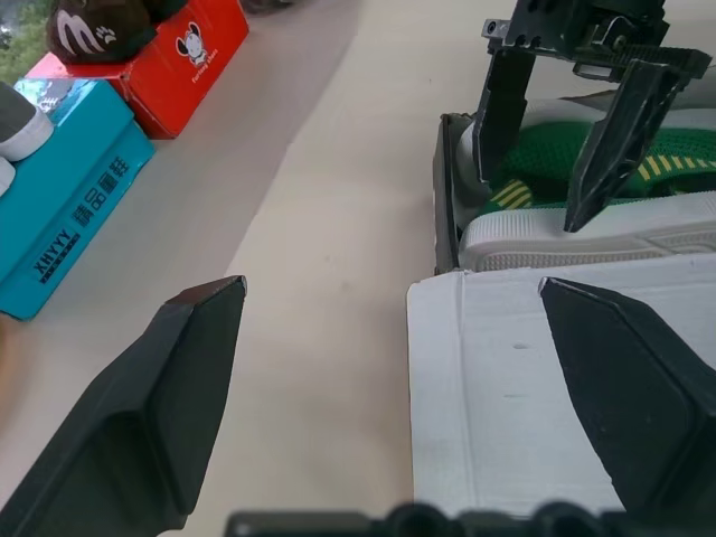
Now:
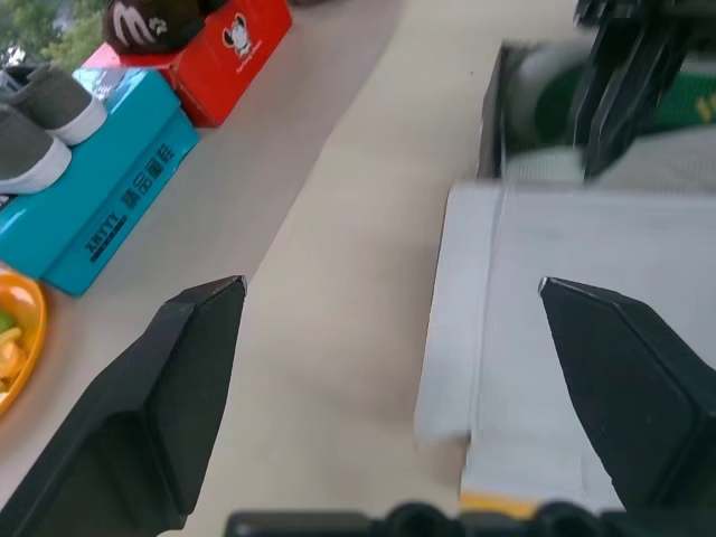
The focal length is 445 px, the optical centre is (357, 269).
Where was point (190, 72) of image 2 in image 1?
[143, 82]
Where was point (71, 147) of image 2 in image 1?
[13, 162]
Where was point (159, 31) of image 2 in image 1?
[107, 40]
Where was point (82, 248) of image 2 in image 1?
[31, 269]
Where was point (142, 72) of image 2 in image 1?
[91, 82]
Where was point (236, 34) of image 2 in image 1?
[190, 42]
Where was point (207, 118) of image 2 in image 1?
[162, 129]
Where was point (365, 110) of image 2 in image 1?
[324, 119]
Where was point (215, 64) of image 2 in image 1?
[169, 73]
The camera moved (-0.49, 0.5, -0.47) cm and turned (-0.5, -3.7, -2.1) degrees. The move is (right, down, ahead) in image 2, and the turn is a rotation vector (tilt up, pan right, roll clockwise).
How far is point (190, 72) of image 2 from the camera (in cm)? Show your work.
Match in image 1: (143, 82)
Lens distortion: small
With the camera's turn undone = (143, 82) rotated by (0.5, 3.7, 2.1) degrees = (183, 76)
Disparity in x = 183 - 190 = -7 px, too small to triangulate
Estimated depth ≈ 40.8 cm
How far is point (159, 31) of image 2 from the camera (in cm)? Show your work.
Match in image 1: (107, 40)
Lens distortion: small
With the camera's turn undone = (107, 40) rotated by (0.5, 3.7, 2.1) degrees = (151, 34)
Disparity in x = 151 - 159 = -8 px, too small to triangulate
Estimated depth ≈ 38.6 cm
